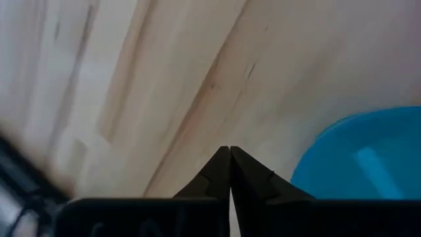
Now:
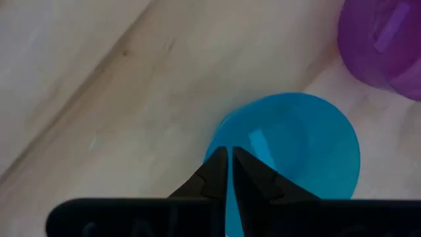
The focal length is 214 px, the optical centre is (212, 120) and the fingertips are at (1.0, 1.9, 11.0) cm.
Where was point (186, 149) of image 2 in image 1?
[278, 167]
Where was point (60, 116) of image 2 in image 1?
[174, 144]
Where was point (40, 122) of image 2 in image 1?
[162, 149]
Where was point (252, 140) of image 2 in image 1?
[360, 159]
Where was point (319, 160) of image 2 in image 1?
out of view
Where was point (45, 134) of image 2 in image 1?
[166, 158]
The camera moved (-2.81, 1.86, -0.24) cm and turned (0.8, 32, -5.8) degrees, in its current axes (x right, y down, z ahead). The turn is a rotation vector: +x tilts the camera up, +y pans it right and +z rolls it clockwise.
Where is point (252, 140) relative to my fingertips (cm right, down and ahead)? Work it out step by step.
In image 1: (360, 159)
Lens distortion: small
Without the rotation = (360, 159) rotated by (-0.8, -32, 5.8) degrees = (219, 162)
Parallax in x = 219 - 252 = -33 px
Pixels from centre = 219 - 212 = 7 px
Depth = (focal length * move right - pixels from centre * move ahead) / parallax = (214 * (-2.81) - 7 * (-0.24)) / (-33) = (-601.34 - (-1.68)) / (-33) = -599.66 / (-33) = 18.2 cm
Right of the camera = (x - centre x) * depth / focal length = (252 - 212) * 18.2 / 214 = 3.4 cm
Down from the camera = (y - centre y) * depth / focal length = (140 - 120) * 18.2 / 214 = 1.7 cm
Offset = (right, down, depth) - fingertips = (3.4, 1.7, 18.2) - (1.0, 1.9, 11.0) = (2.4, -0.2, 7.2) cm
If I closed now, would that point be between the fingertips? no
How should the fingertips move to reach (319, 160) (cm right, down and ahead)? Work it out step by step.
In image 1: out of view, so can't triangulate
Estimated depth ≈ 18.8 cm
Right of the camera = (x - centre x) * depth / focal length = (319 - 212) * 18.8 / 214 = 9.4 cm
Down from the camera = (y - centre y) * depth / focal length = (160 - 120) * 18.8 / 214 = 3.5 cm
Offset = (right, down, depth) - fingertips = (9.4, 3.5, 18.8) - (1.0, 1.9, 11.0) = (8.4, 1.6, 7.8) cm
If I closed now, would that point be between the fingertips? no
